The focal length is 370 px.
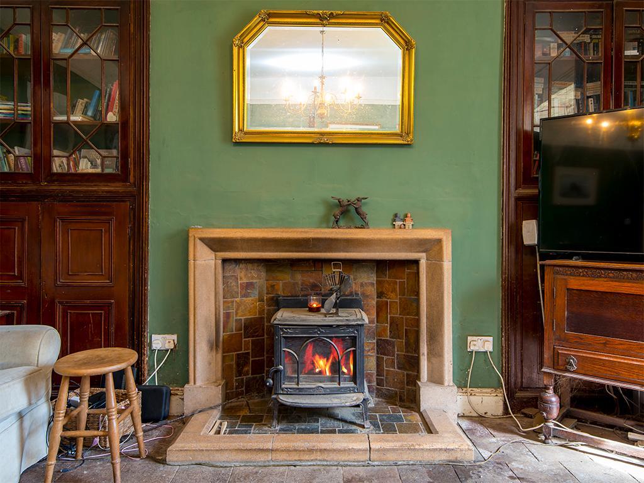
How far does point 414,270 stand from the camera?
2.43 meters

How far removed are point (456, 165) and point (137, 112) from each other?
207cm

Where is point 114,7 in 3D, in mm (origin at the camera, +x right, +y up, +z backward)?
(-1341, 1512, -2420)

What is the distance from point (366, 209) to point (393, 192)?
0.20 metres

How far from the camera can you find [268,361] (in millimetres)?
2576

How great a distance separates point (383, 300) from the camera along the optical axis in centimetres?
253

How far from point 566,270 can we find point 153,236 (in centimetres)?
242

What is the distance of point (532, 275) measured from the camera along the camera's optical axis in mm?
2406

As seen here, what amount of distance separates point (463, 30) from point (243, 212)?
5.98 feet

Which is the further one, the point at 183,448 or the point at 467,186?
the point at 467,186

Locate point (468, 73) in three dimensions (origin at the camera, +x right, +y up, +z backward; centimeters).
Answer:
(94, 107, -239)

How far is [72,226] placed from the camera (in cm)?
243

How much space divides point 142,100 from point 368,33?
149 cm

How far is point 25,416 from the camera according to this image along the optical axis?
178 cm

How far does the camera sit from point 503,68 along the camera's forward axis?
7.82ft

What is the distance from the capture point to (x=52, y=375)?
2438mm

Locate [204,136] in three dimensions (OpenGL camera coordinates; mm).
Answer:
(-756, 675, -2402)

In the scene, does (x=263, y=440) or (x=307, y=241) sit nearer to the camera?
(x=263, y=440)

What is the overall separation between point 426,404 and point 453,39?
230 cm

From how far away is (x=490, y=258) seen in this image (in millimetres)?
2414
